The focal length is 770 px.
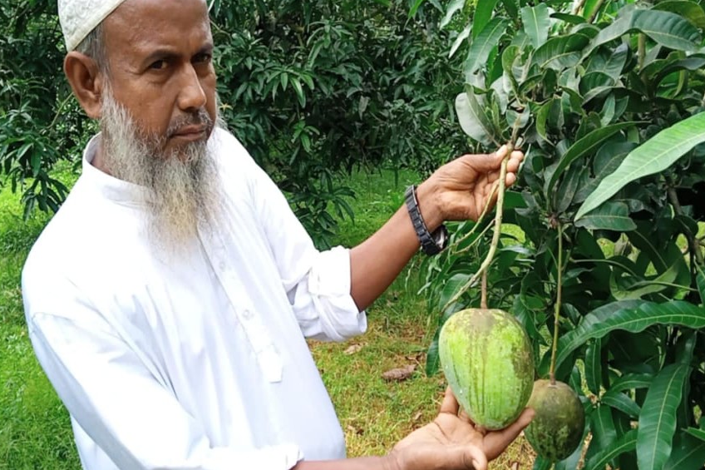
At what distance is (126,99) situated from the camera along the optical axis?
48.9 inches

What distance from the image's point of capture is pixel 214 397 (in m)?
1.27

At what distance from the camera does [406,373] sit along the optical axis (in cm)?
341

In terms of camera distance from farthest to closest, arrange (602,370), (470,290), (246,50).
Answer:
1. (246,50)
2. (470,290)
3. (602,370)

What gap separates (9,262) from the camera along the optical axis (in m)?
4.99

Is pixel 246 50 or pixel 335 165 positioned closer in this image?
pixel 246 50

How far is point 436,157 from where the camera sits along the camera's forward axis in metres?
4.51

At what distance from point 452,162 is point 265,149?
255cm

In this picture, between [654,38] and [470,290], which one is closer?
[654,38]

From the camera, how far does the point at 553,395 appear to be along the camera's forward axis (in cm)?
103

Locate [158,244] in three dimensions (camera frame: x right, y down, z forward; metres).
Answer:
(-0.33, 0.02, 1.30)

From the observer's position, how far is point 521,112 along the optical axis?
3.45 ft

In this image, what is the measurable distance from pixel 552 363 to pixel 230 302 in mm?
584

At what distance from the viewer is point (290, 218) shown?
1.62 metres

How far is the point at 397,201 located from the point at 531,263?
4908mm

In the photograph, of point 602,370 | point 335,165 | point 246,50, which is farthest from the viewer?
point 335,165

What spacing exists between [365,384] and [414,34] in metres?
1.93

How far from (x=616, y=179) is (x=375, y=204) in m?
5.73

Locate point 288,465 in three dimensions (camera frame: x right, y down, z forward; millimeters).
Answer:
(-89, 322, 1080)

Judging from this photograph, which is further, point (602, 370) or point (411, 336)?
point (411, 336)

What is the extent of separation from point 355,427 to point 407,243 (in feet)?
5.40

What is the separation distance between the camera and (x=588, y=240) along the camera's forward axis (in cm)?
108

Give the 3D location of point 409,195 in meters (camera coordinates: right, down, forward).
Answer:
(0.11, -0.07, 1.43)
